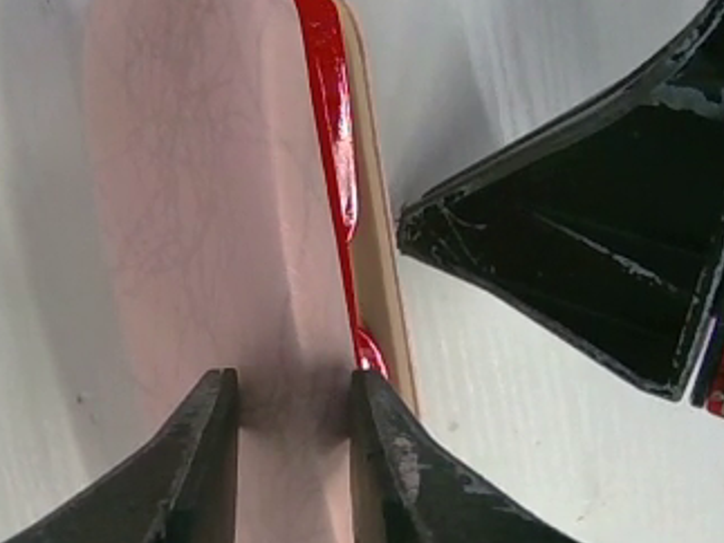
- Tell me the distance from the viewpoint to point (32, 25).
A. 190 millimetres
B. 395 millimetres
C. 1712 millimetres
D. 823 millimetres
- A. 190 millimetres
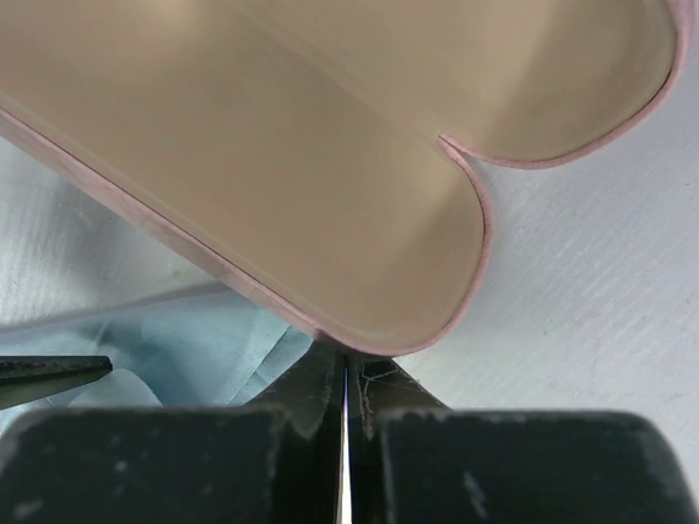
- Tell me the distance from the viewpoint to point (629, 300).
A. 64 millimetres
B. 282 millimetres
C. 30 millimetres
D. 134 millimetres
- D. 134 millimetres
